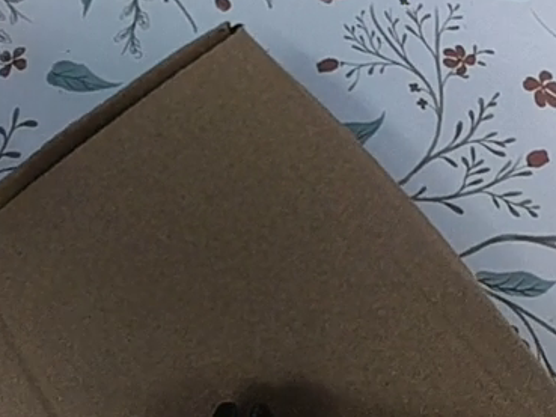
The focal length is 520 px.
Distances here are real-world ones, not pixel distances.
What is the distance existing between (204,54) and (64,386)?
8.4 cm

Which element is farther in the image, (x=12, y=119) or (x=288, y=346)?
(x=12, y=119)

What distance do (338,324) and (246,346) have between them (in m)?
0.019

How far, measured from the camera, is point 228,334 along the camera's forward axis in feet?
0.335

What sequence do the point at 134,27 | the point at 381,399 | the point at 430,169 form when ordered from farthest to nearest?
the point at 134,27 → the point at 430,169 → the point at 381,399

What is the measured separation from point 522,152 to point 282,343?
0.385 ft

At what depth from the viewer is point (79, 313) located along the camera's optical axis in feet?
0.340

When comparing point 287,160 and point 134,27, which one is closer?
point 287,160

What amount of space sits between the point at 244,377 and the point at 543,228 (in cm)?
11.7

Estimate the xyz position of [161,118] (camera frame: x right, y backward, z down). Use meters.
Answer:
(-0.027, -0.118, -0.021)

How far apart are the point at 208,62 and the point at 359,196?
4.9cm

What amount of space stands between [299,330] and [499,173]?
0.337ft

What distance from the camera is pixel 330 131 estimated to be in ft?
0.378

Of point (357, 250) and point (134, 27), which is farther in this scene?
point (134, 27)

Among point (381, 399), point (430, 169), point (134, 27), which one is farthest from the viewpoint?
point (134, 27)

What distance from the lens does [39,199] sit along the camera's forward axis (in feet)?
0.369

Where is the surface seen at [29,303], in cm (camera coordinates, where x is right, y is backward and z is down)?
(-5.5, -10.4, 2.2)

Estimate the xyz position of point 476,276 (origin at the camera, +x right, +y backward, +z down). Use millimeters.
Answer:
(64, -157, 23)

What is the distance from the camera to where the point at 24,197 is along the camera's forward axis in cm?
11.3

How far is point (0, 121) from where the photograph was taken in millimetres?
178

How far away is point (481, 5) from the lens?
18.5 centimetres

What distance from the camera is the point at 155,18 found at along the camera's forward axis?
0.617ft

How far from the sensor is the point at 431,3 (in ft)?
0.610
